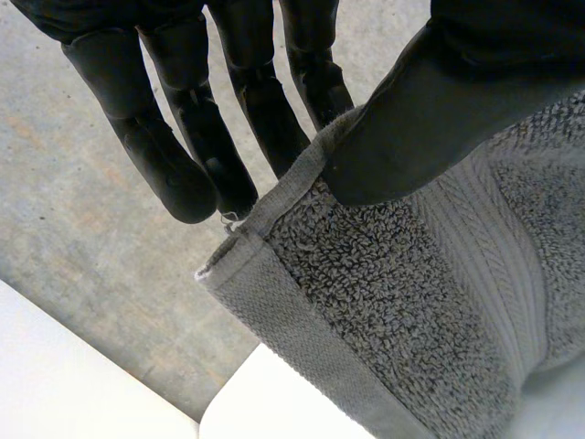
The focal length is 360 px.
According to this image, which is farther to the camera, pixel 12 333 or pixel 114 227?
pixel 114 227

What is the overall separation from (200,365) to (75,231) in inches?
13.81

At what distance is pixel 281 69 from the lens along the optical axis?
72.9cm

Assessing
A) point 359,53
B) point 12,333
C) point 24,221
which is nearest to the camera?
point 12,333

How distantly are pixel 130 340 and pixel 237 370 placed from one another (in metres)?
0.219

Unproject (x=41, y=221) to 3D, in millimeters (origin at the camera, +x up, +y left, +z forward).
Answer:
(1, 452, 639)

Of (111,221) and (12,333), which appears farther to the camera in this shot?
(111,221)

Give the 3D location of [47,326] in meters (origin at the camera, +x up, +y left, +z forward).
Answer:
(-0.179, 0.427, 0.616)

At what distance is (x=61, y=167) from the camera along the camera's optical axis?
642 mm

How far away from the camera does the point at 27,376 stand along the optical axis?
0.493 metres

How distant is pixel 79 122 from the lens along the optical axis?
25.40 inches

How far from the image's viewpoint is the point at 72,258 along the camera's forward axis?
2.148 ft

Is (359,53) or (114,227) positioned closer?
(114,227)

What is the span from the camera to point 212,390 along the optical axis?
726 millimetres

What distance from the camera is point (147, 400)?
64.8cm

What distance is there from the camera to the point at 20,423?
1.406ft

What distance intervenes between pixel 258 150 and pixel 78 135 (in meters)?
0.330

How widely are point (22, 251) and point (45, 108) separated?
25.7 centimetres

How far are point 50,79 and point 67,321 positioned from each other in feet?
1.434

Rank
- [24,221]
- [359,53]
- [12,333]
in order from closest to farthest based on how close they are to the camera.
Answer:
[12,333], [24,221], [359,53]

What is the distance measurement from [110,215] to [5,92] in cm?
26.6

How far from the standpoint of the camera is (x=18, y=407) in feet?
1.457

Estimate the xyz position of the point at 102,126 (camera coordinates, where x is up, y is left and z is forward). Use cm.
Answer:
(17.7, 35.1, 65.6)
